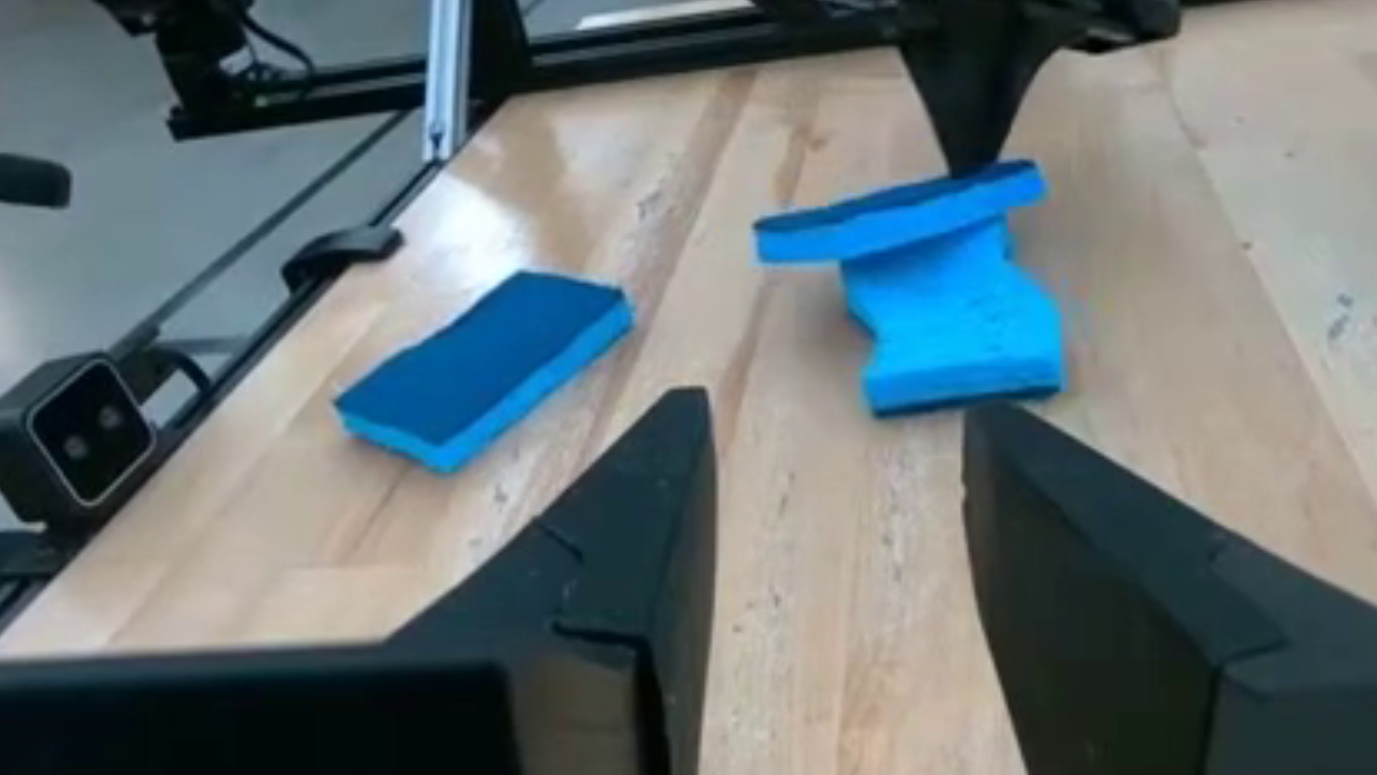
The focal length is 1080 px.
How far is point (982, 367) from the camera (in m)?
0.355
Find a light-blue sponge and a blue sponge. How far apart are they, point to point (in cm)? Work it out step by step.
Light-blue sponge: pixel (959, 314), depth ≈ 37.7 cm
Blue sponge: pixel (450, 394), depth ≈ 41.0 cm
Difference across the image ≈ 19.0 cm
Depth difference = 41.0 − 37.7 = 3.3 cm
Total distance = √(difference across the image² + depth difference²) = √(19.0² + 3.3²) = 19.3 cm
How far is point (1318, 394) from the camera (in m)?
0.335
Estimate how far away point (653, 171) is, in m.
0.596
